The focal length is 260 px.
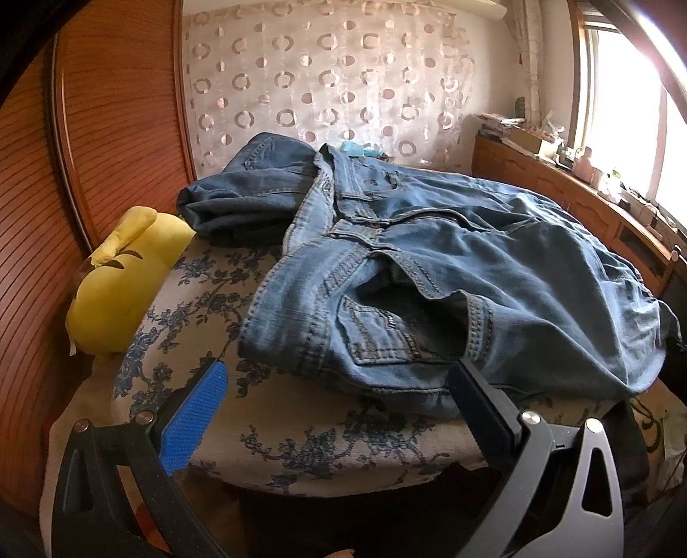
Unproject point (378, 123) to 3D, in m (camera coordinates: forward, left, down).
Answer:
(1.685, -0.299, -1.230)

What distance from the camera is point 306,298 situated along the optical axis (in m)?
0.122

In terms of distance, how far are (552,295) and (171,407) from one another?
0.272 meters

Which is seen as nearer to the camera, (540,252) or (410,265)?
(410,265)

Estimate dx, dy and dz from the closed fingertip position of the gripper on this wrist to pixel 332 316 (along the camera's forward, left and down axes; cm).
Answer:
(1.3, 0.2, -2.0)

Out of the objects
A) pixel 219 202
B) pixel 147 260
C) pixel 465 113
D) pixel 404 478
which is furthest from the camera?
pixel 465 113

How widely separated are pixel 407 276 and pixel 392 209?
0.135m

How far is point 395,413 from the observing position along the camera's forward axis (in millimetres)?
129

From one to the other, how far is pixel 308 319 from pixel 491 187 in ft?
1.557

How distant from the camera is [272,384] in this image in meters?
0.142

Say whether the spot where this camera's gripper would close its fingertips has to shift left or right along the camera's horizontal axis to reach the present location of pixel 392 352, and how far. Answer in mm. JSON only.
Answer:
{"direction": "right", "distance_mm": 26}

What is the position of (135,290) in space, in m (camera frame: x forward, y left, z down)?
(0.344, 0.330, 0.000)

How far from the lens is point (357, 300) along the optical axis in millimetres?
176

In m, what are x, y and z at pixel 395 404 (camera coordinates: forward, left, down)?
(0.121, -0.028, 0.056)

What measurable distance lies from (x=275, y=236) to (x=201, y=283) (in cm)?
8.3

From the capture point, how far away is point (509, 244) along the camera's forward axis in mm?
237

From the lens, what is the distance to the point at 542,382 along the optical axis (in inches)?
4.54

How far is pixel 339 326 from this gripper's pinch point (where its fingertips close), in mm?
19

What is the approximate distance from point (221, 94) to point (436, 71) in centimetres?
156.4

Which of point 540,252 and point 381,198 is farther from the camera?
point 381,198

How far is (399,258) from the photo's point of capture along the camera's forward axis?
0.583 ft

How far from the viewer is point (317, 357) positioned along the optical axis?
110 millimetres

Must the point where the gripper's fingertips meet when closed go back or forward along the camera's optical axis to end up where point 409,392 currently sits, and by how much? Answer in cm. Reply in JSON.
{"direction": "back", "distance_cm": 2.0}

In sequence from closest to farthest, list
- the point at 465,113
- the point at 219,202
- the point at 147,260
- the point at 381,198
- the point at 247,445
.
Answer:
the point at 247,445 < the point at 219,202 < the point at 381,198 < the point at 147,260 < the point at 465,113

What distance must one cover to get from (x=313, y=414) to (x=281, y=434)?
2.0 centimetres

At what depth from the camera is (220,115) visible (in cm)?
149.4

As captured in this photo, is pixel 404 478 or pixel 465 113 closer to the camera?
pixel 404 478
